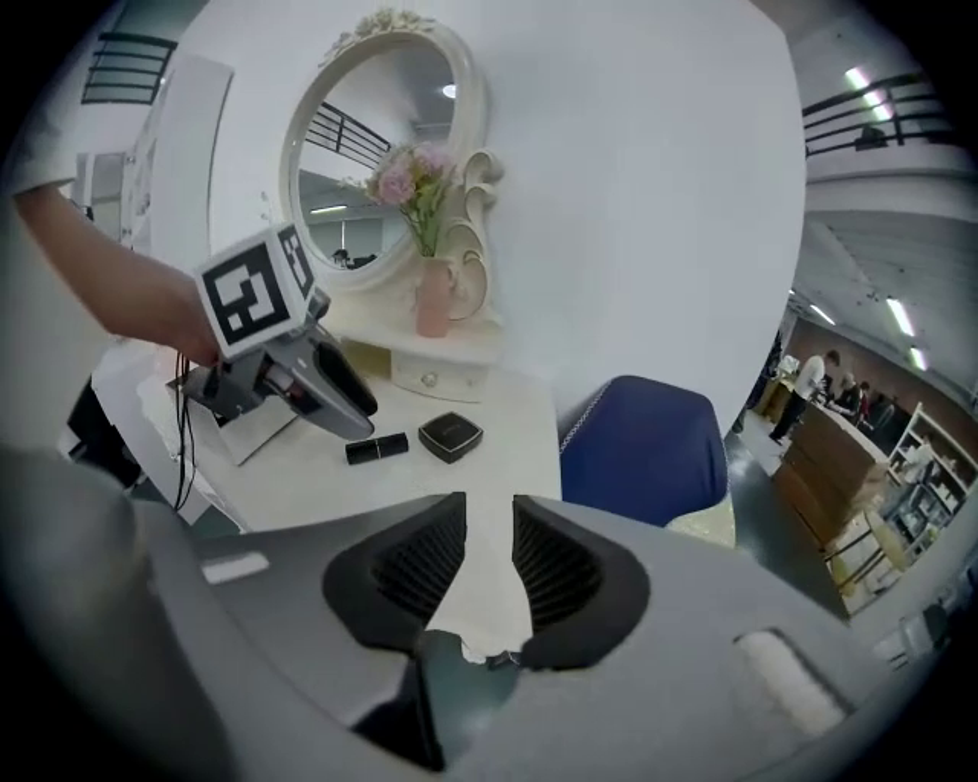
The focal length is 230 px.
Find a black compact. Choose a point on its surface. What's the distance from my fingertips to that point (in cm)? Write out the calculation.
Where the fingertips would meet: at (473, 493), depth: about 10.7 cm
Black compact: at (450, 436), depth: about 28.4 cm
Forward = object depth - fingertip depth = 28.4 - 10.7 = 17.7 cm
Right of the fingertips: about -4.1 cm
Down from the fingertips: about 1.2 cm
Straight-line distance = sqrt(forward^2 + right^2 + down^2) = sqrt(17.7^2 + (-4.1)^2 + 1.2^2) = 18.2 cm
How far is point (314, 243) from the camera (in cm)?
45.8
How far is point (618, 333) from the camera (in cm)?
43.1
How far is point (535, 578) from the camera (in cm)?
8.4
